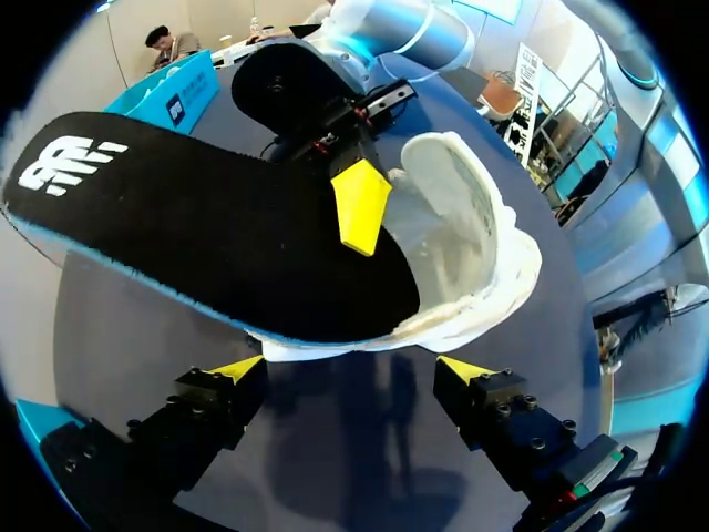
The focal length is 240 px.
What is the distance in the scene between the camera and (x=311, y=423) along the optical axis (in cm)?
16.8

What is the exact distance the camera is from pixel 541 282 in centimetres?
23.7

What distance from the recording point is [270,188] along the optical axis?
0.079 m

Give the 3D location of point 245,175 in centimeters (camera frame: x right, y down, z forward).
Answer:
(-3.8, -3.4, 7.1)

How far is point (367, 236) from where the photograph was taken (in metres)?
0.098

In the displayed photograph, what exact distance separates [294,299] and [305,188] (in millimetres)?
48

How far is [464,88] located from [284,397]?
5.184 feet

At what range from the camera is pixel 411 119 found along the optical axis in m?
0.354

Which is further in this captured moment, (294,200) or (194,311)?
(194,311)

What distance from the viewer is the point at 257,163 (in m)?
0.077

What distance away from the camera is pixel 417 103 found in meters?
0.388

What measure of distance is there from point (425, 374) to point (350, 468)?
0.112 metres

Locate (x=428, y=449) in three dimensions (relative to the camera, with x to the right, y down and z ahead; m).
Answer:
(0.070, 0.163, 0.161)

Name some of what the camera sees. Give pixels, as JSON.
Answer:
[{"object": "insole", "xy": [199, 233]}]

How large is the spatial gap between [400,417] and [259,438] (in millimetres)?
127

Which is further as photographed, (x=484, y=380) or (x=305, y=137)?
(x=305, y=137)

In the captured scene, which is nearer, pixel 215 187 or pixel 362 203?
pixel 215 187

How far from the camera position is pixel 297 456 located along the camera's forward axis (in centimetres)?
15.3
